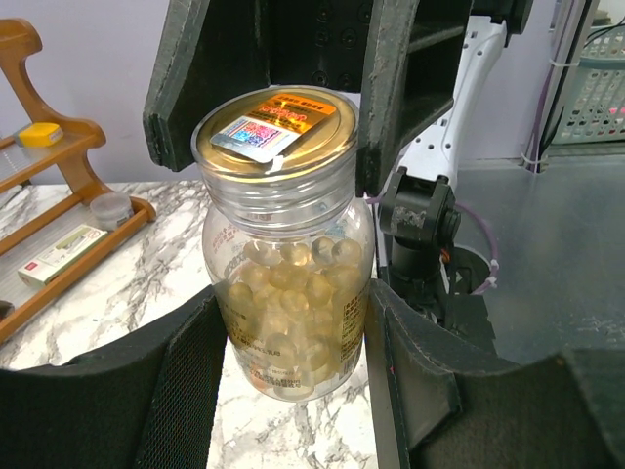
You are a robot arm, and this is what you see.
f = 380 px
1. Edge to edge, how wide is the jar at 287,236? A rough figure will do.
The jar at 287,236: about 0.05 m.
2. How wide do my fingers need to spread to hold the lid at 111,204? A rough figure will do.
About 0.06 m.
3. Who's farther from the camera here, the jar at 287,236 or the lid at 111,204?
The lid sits farther back.
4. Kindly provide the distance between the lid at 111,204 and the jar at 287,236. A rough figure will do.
Estimated: 0.61 m.
